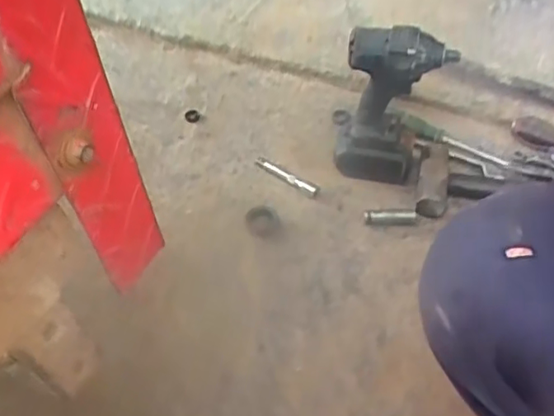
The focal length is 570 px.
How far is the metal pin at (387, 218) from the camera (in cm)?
87.8
